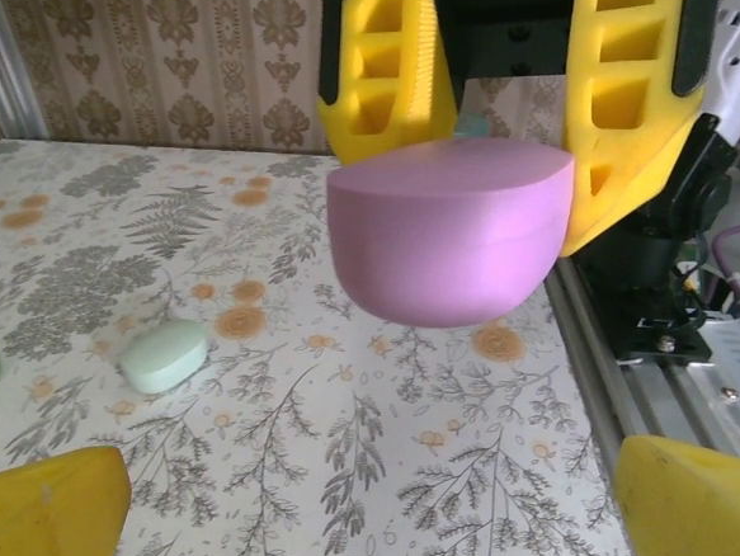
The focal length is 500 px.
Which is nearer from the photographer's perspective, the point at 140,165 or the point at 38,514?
the point at 38,514

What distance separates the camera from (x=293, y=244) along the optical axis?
489mm

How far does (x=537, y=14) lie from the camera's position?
0.14m

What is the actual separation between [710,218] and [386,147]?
0.35 metres

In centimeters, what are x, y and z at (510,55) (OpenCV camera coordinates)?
(4.5, -7.0, 15.7)

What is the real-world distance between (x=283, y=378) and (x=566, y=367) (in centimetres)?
20.7

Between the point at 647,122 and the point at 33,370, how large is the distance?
39.5 centimetres

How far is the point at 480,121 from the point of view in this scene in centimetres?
51.8

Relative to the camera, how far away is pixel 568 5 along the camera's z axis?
140 mm

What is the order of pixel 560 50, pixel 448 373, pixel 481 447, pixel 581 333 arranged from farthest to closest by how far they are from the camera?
pixel 581 333, pixel 448 373, pixel 481 447, pixel 560 50

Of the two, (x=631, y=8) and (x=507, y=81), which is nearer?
(x=631, y=8)

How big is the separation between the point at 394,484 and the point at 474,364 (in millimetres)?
116

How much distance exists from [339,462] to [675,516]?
0.24 m

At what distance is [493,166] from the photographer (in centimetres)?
8.2

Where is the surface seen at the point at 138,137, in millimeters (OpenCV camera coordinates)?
(-348, -211, 738)

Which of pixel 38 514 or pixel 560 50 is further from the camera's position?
pixel 560 50

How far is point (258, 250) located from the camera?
0.48 metres

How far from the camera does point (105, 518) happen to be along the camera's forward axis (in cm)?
8.5

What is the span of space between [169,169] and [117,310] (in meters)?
0.28

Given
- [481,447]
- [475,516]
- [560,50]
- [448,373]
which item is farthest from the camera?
[448,373]

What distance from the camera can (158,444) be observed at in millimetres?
299

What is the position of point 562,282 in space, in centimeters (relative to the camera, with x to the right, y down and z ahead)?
(17.5, 0.4, 45.0)

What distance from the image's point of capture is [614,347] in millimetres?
375
